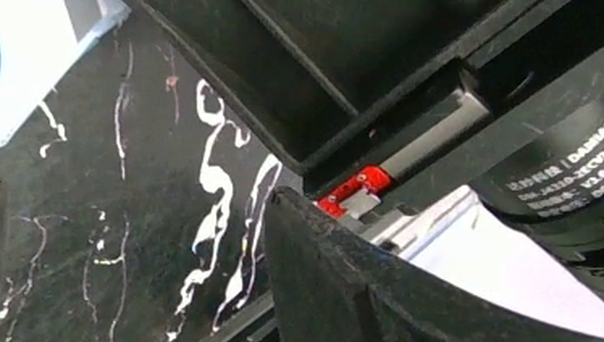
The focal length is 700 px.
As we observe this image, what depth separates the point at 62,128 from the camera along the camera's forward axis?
8.25 inches

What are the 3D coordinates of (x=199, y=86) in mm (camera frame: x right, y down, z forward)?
(-39, -32, 262)

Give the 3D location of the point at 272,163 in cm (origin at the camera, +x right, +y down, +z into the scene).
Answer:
(-1.5, -0.4, 34.0)

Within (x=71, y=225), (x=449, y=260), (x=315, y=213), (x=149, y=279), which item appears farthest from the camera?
(x=449, y=260)

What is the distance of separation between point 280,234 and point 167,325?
0.207 metres

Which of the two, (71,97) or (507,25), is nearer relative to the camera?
(507,25)

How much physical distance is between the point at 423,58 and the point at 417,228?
43.6 centimetres

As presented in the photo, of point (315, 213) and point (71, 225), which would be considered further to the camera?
point (71, 225)

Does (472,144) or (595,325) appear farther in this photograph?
(595,325)

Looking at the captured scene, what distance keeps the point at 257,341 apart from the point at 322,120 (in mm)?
257

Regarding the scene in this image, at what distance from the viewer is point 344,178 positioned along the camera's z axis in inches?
7.40

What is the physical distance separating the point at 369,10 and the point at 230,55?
38mm

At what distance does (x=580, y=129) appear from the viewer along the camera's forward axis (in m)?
0.188

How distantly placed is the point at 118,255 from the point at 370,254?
0.178 m

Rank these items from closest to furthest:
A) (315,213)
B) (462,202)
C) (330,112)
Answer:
(315,213) < (330,112) < (462,202)

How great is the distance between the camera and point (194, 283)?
33.0 centimetres

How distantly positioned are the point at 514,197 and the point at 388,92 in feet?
0.159

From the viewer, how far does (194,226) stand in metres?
0.306

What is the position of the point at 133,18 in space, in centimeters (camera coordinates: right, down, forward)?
(-5.3, -4.8, 21.5)

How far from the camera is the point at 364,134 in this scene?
0.189 meters

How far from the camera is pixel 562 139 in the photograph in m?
0.188

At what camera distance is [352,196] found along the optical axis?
0.191 meters

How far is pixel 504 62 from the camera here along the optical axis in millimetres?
184
